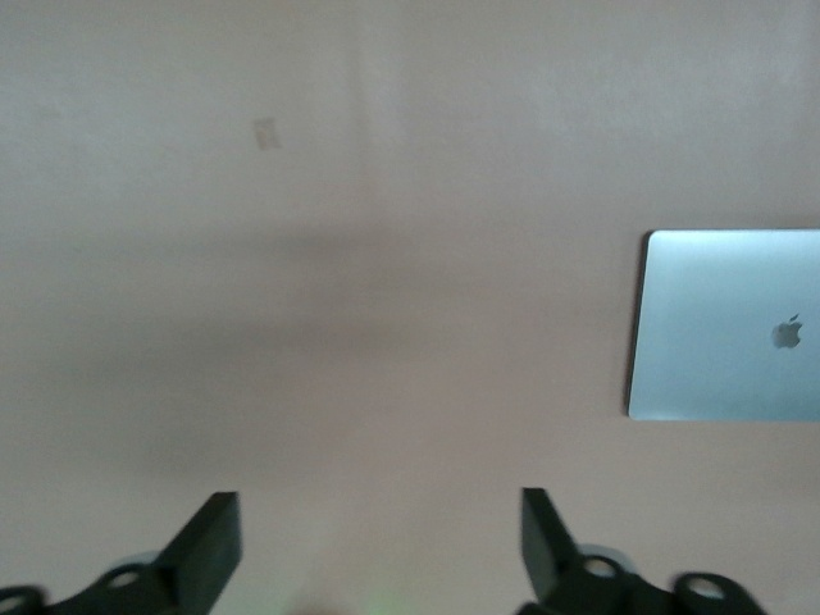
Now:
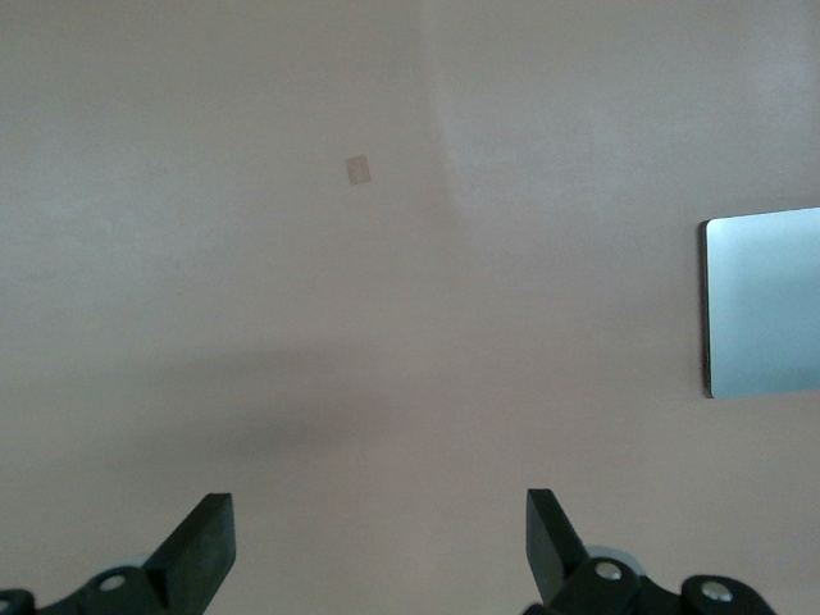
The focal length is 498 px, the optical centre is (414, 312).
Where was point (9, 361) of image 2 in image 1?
out of view
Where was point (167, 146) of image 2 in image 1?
[55, 84]
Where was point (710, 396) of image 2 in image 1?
[627, 415]
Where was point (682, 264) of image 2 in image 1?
[617, 275]
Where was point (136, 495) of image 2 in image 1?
[42, 441]
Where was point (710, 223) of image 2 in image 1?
[655, 234]
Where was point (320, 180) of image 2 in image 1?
[226, 141]
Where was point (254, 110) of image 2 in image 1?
[152, 52]
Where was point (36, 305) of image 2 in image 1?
out of view
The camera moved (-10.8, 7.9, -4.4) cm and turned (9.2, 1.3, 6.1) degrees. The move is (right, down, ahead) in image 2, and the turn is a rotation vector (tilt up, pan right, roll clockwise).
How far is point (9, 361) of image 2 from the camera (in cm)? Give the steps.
Match in image 1: out of view, so can't triangulate
Depth by eye ≈ 58.3 cm
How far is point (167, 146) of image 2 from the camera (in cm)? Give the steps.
Match in image 1: (55, 84)
Lens distortion: small
With the camera's turn undone = (55, 84) rotated by (-9.2, -1.3, -6.1) degrees = (39, 209)
Shift in x = 39 − 167 = -128 px
Pixels from centre = 39 − 414 = -375 px
Depth = (focal length × move right − pixels from centre × move ahead) / shift = (498 × (-10.8) − (-375) × (-4.4)) / (-128) = (-5378.4 − 1650) / (-128) = -7028.4 / (-128) = 54.9 cm
